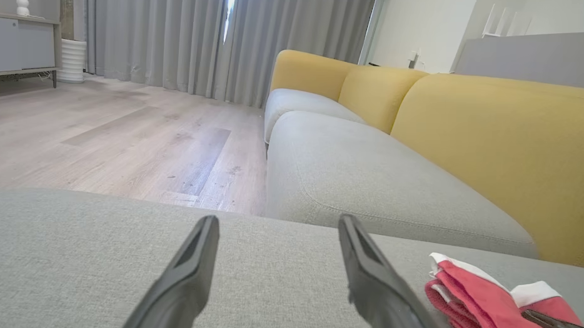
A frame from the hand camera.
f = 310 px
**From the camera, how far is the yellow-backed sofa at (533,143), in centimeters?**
80.5 cm from the camera.

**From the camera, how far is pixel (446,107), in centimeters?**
123.6 cm from the camera.

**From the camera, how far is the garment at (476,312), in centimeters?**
21.5 cm from the camera.

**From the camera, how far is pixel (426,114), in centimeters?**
135.7 cm from the camera.

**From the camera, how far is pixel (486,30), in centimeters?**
169.8 cm from the camera.

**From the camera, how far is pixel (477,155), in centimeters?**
98.2 cm from the camera.

